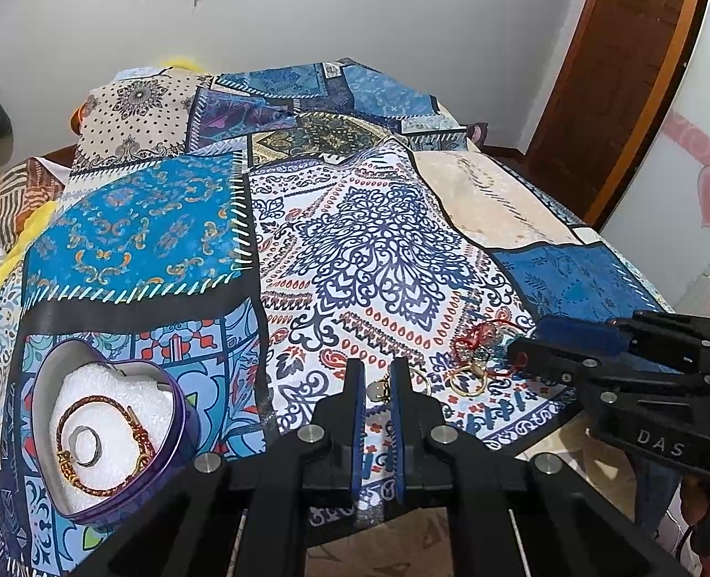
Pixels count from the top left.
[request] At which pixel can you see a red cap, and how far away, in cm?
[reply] Not visible
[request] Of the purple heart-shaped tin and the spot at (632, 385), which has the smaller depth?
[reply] The spot at (632, 385)
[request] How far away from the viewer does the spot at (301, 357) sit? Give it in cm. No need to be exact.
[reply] Around 16 cm
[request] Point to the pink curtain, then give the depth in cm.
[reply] Not in the image
